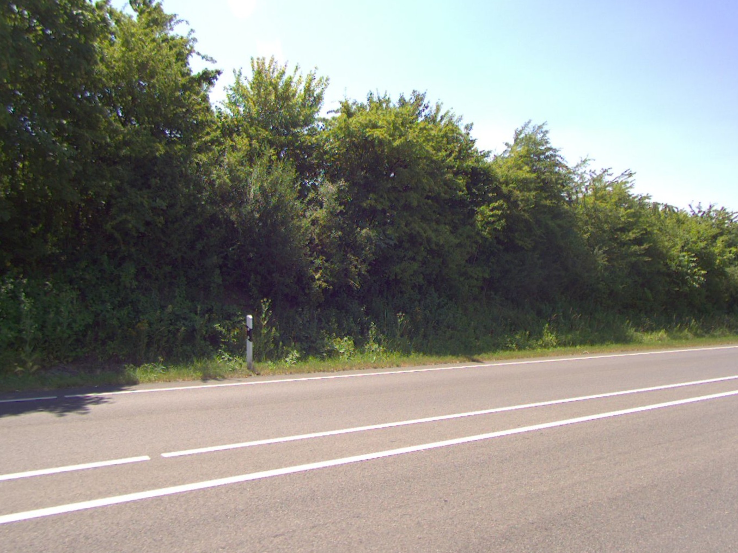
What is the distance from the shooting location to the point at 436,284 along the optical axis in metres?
19.2

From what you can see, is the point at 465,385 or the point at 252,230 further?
the point at 252,230

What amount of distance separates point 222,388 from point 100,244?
684 cm

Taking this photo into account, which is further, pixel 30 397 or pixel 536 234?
pixel 536 234

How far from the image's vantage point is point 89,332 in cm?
1125

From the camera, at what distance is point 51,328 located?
10392 mm

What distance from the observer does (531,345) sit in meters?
17.4

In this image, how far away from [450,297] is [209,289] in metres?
8.73

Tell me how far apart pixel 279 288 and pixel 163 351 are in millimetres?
4043

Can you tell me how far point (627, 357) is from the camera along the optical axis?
1457cm

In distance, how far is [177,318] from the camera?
1256cm

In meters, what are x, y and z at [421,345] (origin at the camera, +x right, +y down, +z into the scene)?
(1.43, 1.85, 15.05)

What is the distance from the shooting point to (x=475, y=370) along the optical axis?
36.6ft

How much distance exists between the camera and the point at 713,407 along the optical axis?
26.2ft

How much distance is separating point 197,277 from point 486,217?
1099cm

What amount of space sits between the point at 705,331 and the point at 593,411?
21.6 meters

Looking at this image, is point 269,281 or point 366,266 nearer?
point 269,281

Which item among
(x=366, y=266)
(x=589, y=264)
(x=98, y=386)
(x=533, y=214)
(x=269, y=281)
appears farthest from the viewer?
(x=589, y=264)

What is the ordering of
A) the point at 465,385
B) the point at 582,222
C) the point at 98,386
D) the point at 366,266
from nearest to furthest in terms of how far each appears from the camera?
the point at 98,386 → the point at 465,385 → the point at 366,266 → the point at 582,222

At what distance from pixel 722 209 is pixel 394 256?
32.2 metres

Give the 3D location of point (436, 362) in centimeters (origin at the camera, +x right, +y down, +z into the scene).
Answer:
(149, 187, 1214)

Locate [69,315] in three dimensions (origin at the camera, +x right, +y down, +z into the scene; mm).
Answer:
(-6408, 798, 10964)

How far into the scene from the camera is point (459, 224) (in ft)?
64.5
